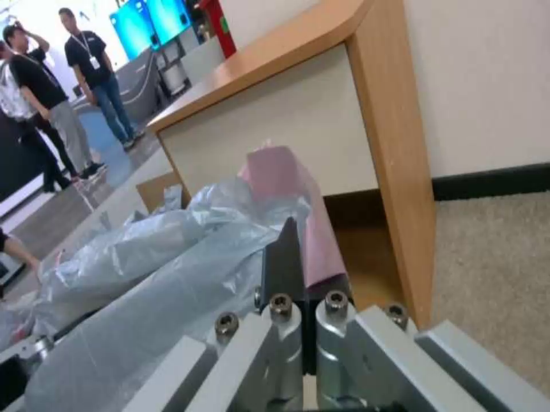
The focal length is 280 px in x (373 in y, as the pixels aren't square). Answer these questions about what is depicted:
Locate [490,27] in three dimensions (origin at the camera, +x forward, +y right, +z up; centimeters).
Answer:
(53.2, 41.1, 26.1)

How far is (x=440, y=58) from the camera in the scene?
58.7 cm

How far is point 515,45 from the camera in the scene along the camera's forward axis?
529 millimetres

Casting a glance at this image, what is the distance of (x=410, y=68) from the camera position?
56.9 centimetres

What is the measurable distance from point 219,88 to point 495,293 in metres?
0.577

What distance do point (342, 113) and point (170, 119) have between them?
0.287m

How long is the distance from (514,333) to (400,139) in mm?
323

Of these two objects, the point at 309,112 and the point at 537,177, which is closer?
the point at 309,112

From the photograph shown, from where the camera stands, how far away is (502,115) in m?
0.590

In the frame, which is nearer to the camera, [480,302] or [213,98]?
[213,98]

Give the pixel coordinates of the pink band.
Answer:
(318, 245)

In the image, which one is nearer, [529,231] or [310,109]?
[310,109]

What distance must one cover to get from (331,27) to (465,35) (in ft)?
1.384

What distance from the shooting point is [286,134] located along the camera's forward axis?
40.7 cm

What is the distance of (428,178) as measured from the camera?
665 mm

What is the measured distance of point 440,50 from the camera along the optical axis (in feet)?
1.902

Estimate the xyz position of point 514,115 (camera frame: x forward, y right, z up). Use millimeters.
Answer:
(582, 500, 146)

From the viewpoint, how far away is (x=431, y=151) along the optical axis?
686mm
